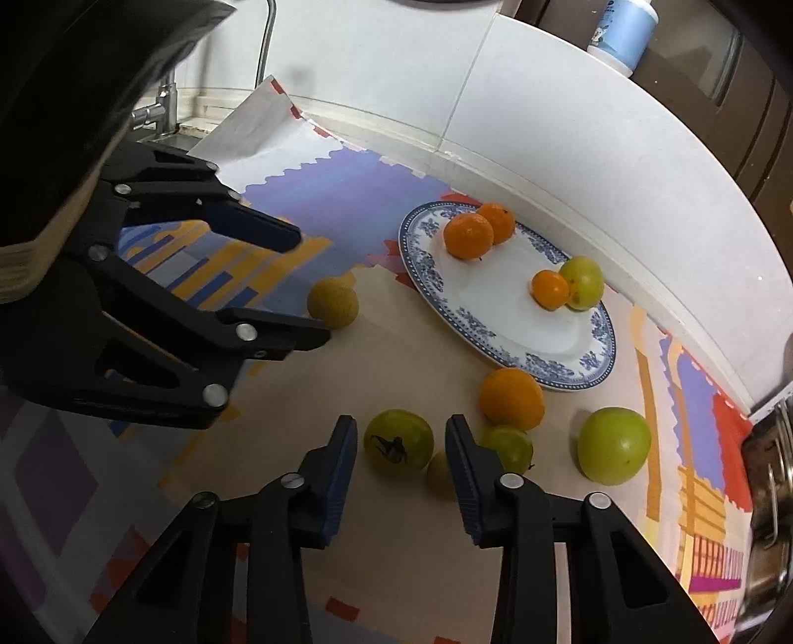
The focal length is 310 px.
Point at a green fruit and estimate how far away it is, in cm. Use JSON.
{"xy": [398, 441], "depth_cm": 11.5}
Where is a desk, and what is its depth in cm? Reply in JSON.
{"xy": [397, 362], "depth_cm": 16.8}
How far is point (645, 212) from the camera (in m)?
0.246
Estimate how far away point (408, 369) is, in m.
0.167
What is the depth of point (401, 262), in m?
0.224
